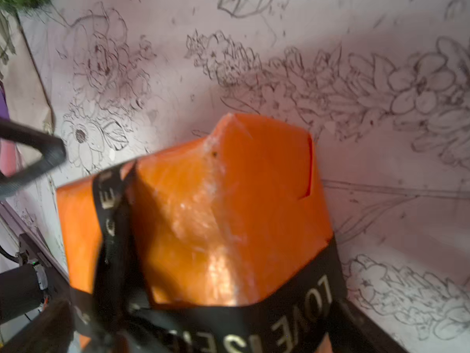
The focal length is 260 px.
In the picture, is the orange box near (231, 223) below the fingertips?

No.

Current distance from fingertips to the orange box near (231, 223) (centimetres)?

Close to 3.9 centimetres.

